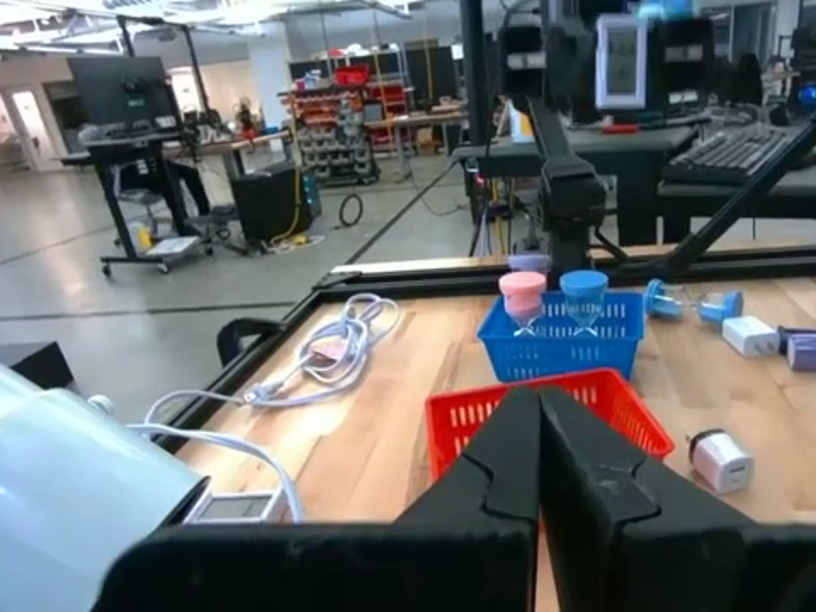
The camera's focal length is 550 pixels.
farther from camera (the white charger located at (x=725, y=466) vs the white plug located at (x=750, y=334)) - The white plug.
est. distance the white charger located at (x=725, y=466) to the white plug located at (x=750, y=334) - 21.4 centimeters.
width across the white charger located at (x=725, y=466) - 3.2 centimeters.
